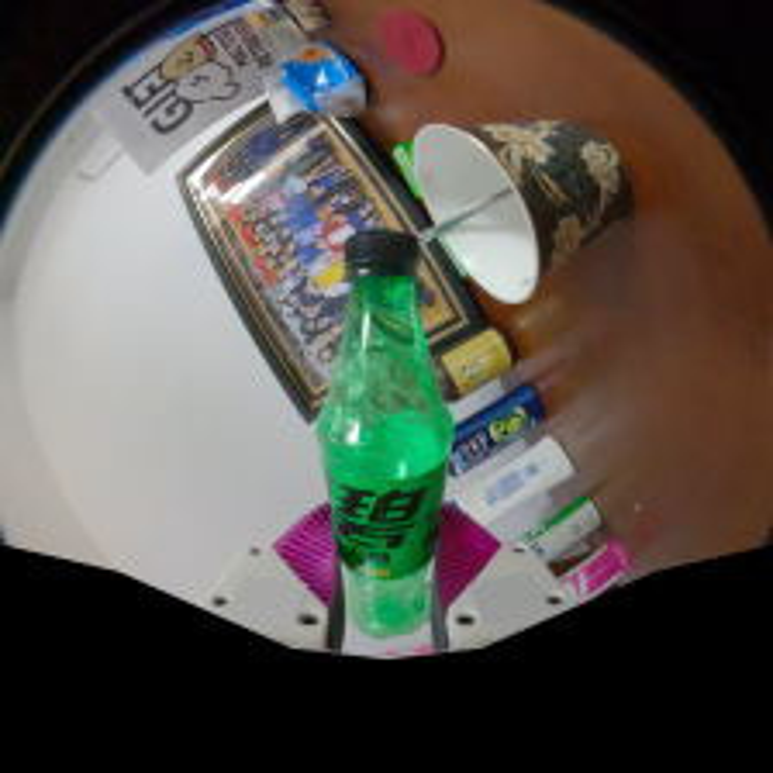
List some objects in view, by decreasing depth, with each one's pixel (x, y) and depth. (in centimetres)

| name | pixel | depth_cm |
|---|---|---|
| framed group photo | [274, 205] | 42.9 |
| blue cylindrical container | [515, 412] | 40.7 |
| white cylindrical container | [543, 467] | 40.0 |
| green and white tube | [581, 519] | 34.4 |
| floral paper cup | [567, 181] | 8.1 |

